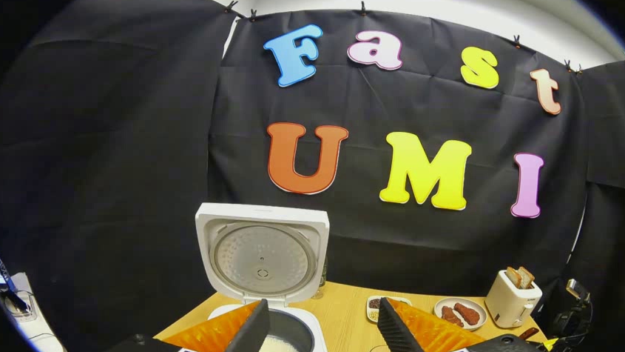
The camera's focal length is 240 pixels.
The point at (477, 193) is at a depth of 73 cm.
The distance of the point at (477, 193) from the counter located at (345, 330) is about 71 cm.
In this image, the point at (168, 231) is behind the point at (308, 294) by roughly 35 cm.
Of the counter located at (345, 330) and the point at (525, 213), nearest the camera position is the counter located at (345, 330).
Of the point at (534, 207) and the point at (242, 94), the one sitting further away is the point at (242, 94).
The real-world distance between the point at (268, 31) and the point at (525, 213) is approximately 145 cm.
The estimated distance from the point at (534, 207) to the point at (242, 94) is 133 cm.
